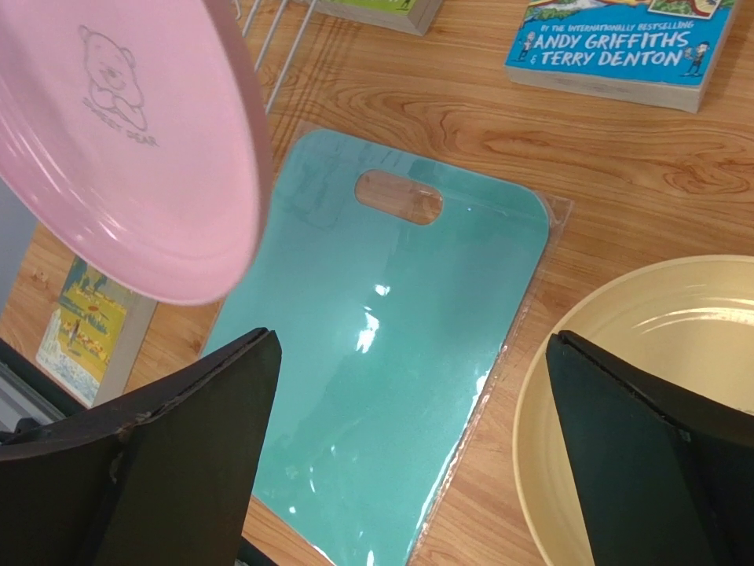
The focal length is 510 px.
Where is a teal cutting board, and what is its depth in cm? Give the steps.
Pixel: (384, 293)
Endpoints: (280, 516), (433, 161)
Size in the image = √((433 - 280)² + (516 - 161)²) = 387 px
Real size ≈ 30.0 cm
Distance = focal length × real size / size in the image = 510 × 30.0 / 387 = 39.5 cm
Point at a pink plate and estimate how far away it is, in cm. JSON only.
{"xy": [105, 101], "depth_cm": 21.5}
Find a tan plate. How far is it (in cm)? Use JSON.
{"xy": [751, 328], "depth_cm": 26.7}
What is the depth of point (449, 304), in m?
0.36
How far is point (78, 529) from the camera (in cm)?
6.4
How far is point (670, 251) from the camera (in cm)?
30.7
